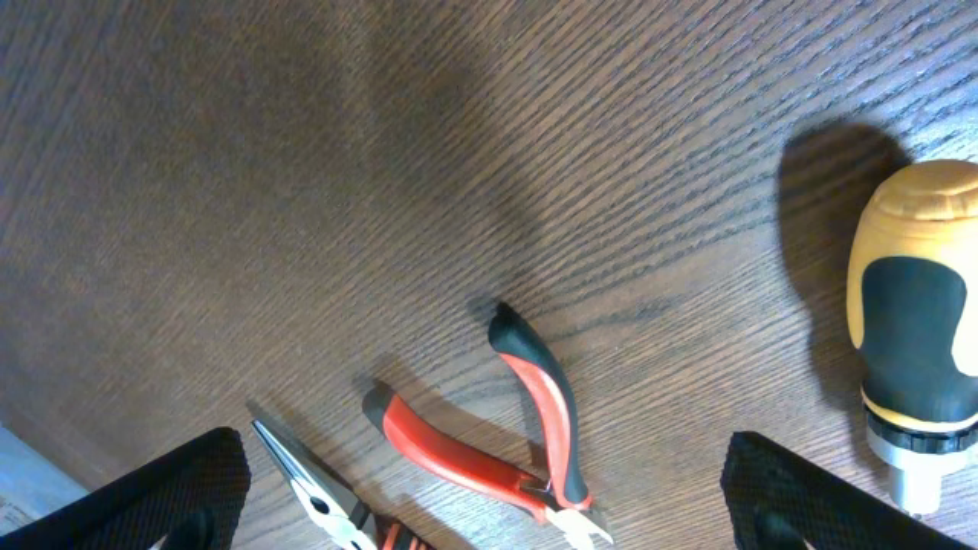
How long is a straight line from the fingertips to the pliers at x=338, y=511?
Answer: Right now, the pliers at x=338, y=511 are 143 mm from the gripper tips.
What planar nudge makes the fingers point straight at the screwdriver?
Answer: Before approaching the screwdriver, the arm must first move 96 mm to the right and 17 mm up.
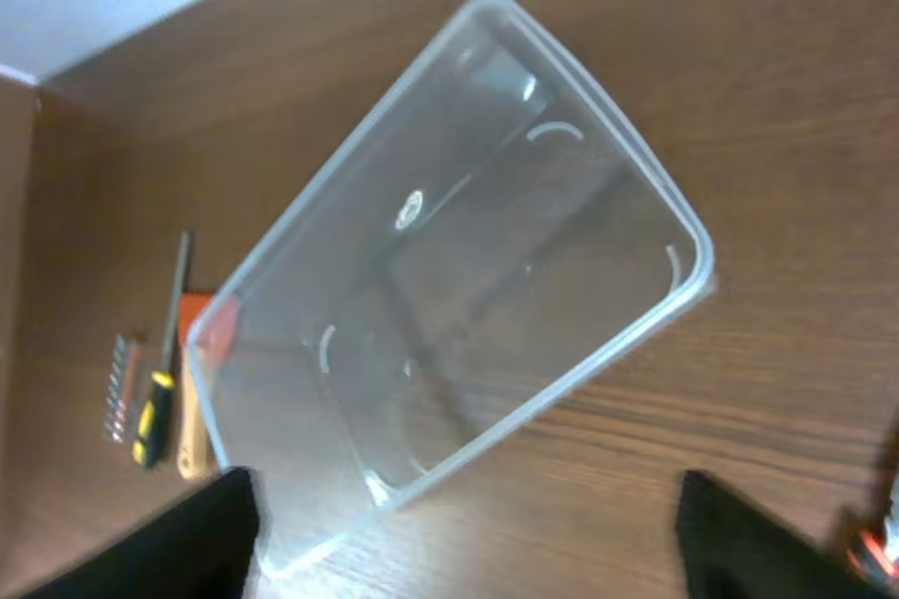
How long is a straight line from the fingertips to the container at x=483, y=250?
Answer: Right now, the container is 285 mm from the gripper tips.
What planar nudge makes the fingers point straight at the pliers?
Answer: Before approaching the pliers, the arm must first move 186 mm to the right and 128 mm down.
